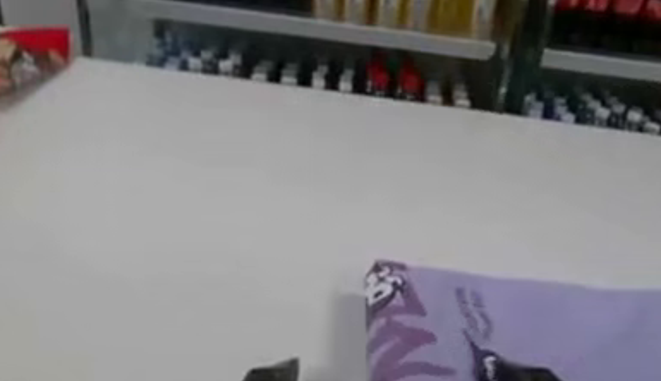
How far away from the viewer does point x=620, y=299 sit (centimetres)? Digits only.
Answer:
30.9
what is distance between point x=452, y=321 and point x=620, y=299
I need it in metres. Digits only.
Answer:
0.112
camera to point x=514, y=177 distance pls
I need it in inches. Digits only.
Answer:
18.0
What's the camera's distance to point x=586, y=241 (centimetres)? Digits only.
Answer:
37.6
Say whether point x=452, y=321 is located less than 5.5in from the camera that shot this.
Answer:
No
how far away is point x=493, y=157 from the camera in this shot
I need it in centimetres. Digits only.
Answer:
48.8
